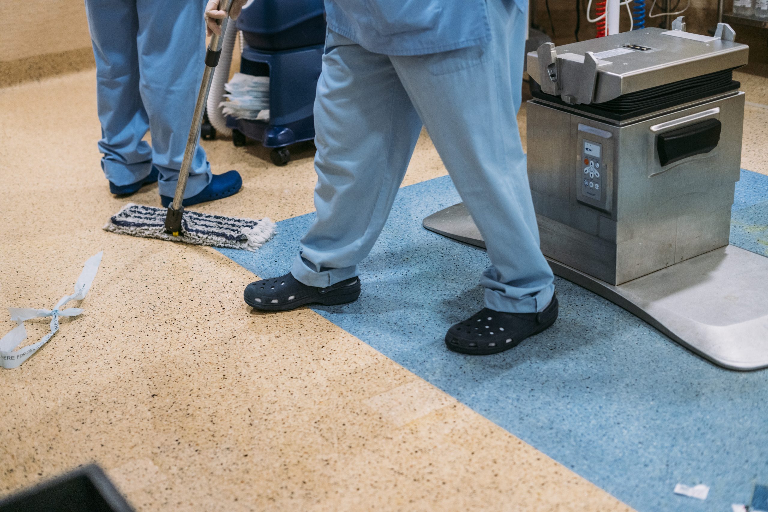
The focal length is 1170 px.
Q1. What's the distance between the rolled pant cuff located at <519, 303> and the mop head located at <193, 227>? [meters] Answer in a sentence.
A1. The actual distance between the rolled pant cuff located at <519, 303> and the mop head located at <193, 227> is close to 1.09 m.

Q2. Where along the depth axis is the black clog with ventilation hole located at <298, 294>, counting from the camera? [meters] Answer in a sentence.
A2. Seen from the camera, the black clog with ventilation hole located at <298, 294> lies at a depth of 2.82 m.

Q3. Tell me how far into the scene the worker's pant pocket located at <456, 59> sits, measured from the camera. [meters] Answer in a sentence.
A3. Measured from the camera, the worker's pant pocket located at <456, 59> is 2.39 m away.

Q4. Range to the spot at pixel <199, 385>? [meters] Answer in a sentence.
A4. In this image, the depth of the spot at pixel <199, 385> is roughly 2.57 m.

